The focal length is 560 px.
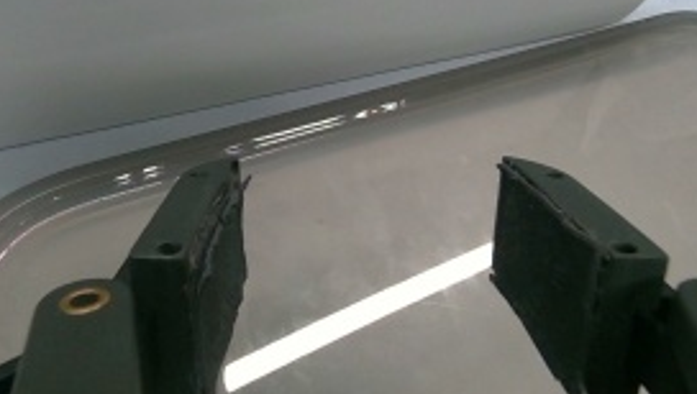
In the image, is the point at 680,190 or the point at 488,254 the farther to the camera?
the point at 680,190

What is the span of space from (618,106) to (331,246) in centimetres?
12.6

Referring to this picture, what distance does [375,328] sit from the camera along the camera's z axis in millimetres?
137

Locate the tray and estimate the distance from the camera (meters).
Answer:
[664, 157], 0.195 meters

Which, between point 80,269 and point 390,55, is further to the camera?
point 390,55

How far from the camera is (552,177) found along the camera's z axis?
91 millimetres

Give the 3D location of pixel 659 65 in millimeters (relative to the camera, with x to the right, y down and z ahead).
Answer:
(123, -52, 224)

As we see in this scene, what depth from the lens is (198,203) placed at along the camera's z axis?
81mm

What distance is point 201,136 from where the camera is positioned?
0.509 ft

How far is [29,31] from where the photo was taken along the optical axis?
0.112m

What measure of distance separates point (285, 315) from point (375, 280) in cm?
2.5

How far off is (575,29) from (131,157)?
0.174m

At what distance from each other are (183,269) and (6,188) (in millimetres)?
98

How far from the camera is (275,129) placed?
16.3 centimetres

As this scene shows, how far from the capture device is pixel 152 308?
0.068 metres

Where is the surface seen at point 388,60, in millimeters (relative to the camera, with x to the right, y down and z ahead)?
(13, -45, 181)

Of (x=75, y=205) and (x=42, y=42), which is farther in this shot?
(x=75, y=205)

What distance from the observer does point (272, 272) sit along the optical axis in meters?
0.139
